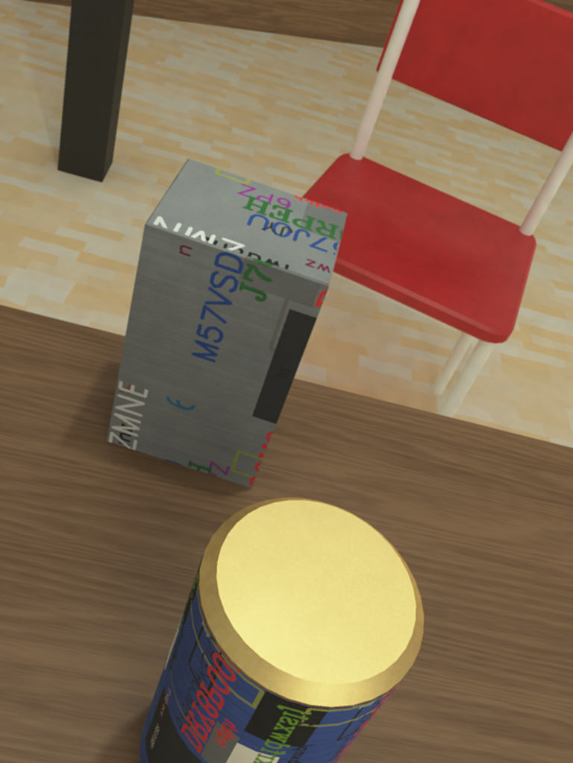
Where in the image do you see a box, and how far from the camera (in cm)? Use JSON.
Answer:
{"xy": [220, 320], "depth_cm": 33.0}

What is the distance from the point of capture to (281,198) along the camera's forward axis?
349 millimetres

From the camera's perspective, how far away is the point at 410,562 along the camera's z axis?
389mm

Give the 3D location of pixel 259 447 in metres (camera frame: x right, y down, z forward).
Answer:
(-0.013, 0.032, 0.375)

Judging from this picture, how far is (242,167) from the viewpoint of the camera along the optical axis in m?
2.423

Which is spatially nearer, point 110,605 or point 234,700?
point 234,700

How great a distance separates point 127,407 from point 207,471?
0.052 m

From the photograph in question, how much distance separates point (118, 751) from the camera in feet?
0.943

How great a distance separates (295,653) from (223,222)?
0.607ft

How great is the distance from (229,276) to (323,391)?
0.164 meters

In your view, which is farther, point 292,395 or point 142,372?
point 292,395

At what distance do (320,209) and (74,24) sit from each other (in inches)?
69.97

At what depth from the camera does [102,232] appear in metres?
1.970

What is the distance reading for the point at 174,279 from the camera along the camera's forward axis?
0.321 m

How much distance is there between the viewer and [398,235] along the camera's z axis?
1417mm

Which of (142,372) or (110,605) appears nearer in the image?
(110,605)

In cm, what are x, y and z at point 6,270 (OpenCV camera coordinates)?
(-63.6, -25.2, 176.3)

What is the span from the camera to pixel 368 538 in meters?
0.234
